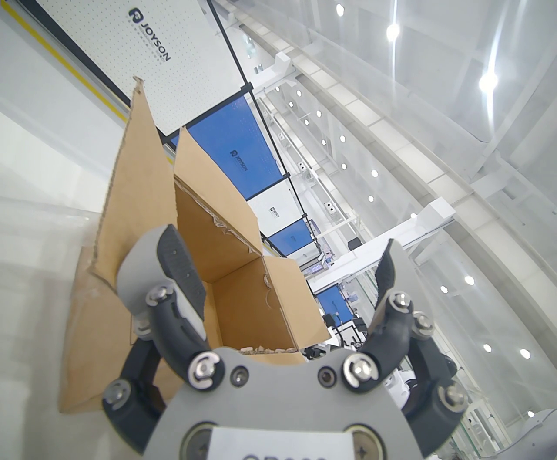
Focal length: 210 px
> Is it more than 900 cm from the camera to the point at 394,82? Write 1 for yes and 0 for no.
0
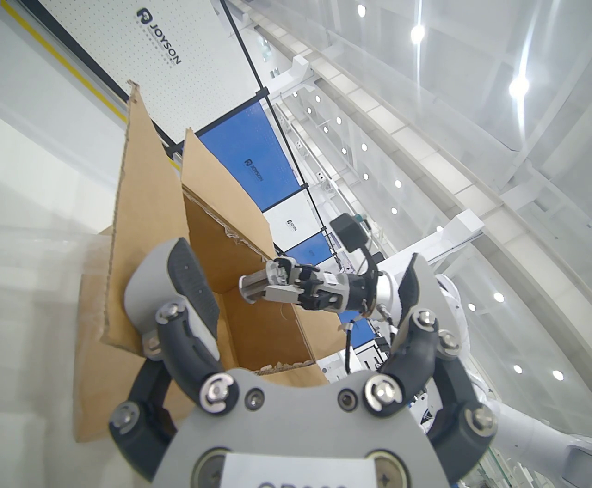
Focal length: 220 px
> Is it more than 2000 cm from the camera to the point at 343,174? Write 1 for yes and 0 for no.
0
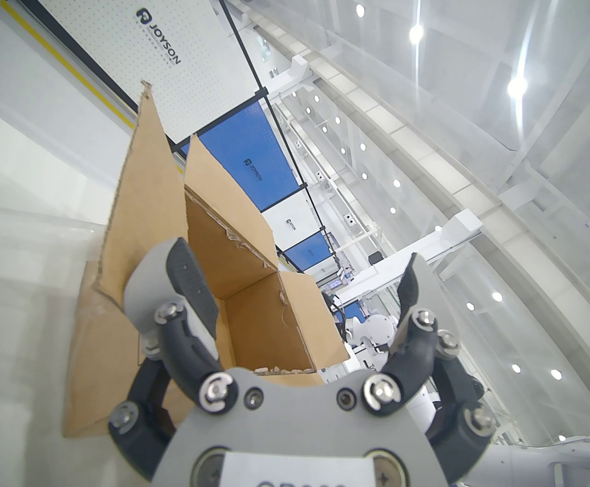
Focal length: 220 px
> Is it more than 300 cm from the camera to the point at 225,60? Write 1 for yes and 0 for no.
0
